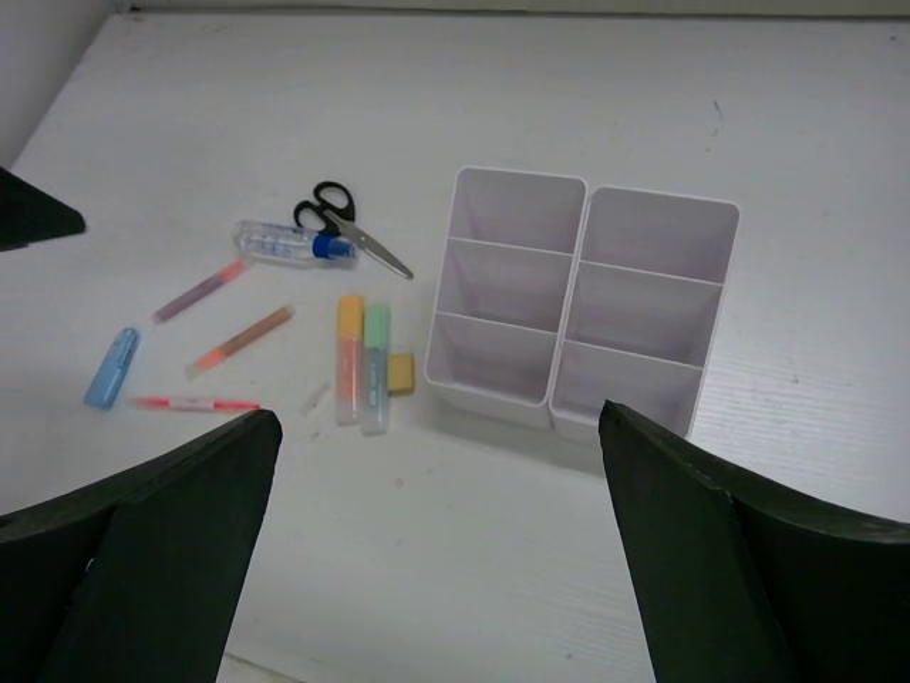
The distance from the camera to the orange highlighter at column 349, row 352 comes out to 0.501 m.
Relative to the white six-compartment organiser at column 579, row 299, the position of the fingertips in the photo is lower.
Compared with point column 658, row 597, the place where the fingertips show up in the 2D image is higher.
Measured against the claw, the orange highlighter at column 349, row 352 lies left.
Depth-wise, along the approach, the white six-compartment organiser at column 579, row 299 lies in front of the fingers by 0.206 m.
